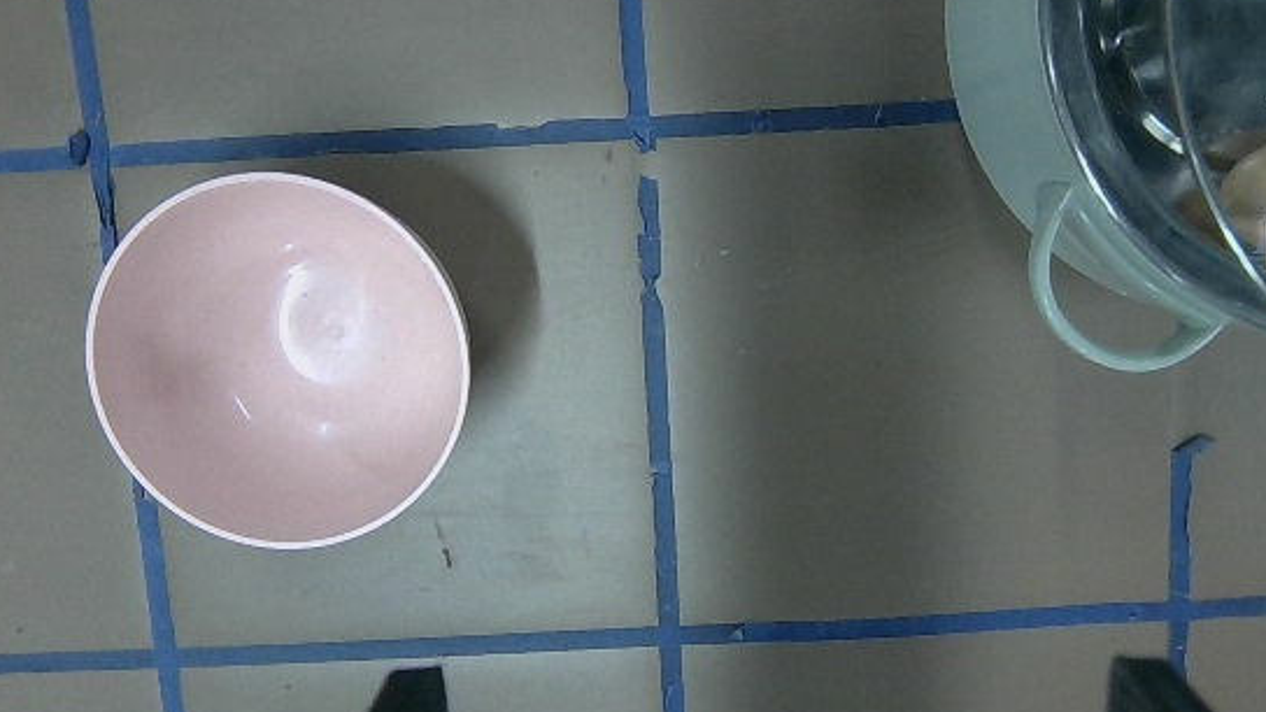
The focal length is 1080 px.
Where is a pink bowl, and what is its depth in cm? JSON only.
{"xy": [278, 333], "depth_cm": 47.5}
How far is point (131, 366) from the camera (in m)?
0.434
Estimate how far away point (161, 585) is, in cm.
50.7
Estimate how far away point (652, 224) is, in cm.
47.7
